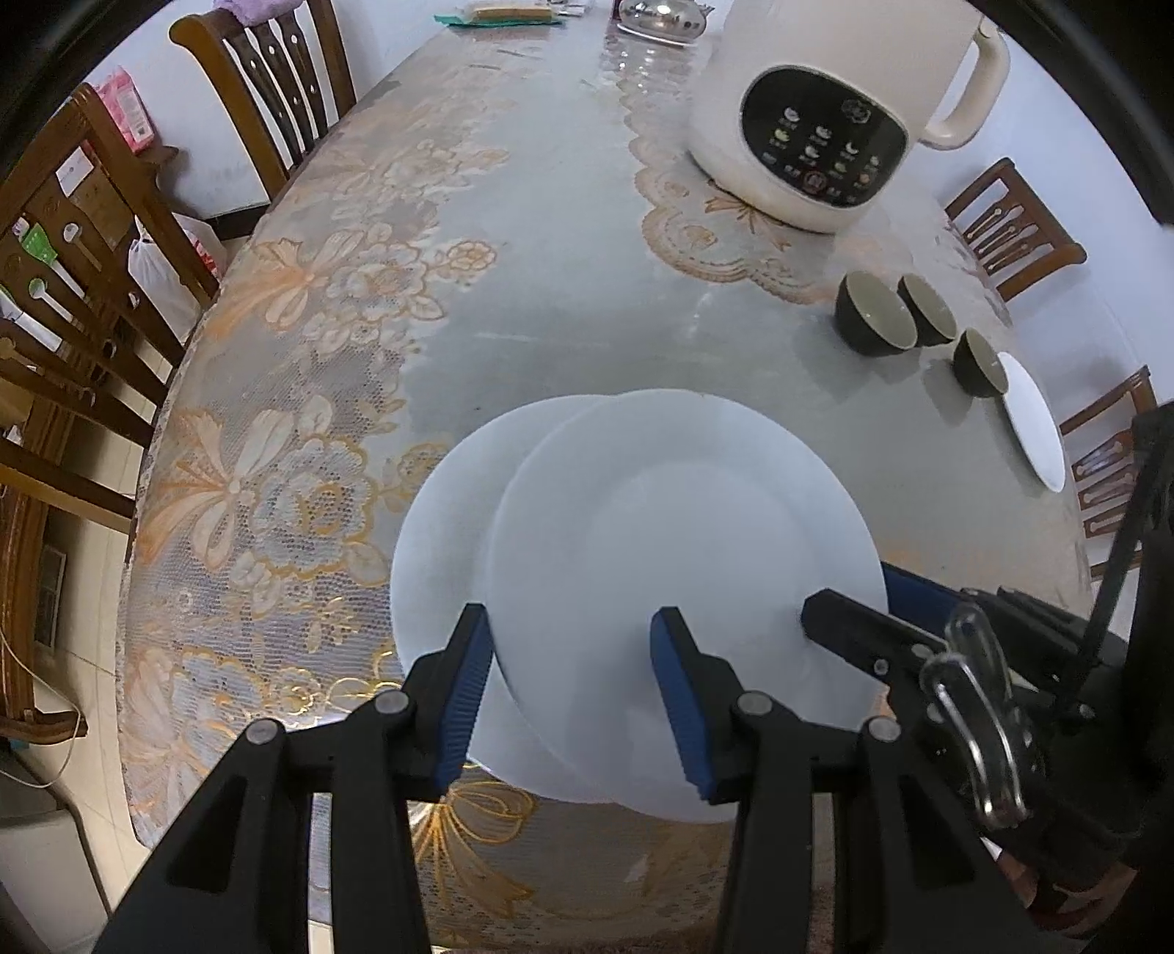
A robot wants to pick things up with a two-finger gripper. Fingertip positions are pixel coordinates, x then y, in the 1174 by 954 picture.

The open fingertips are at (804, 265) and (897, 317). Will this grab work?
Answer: No

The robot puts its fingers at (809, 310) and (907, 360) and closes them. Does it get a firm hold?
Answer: Yes

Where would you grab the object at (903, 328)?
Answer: [[817, 284], [901, 379]]

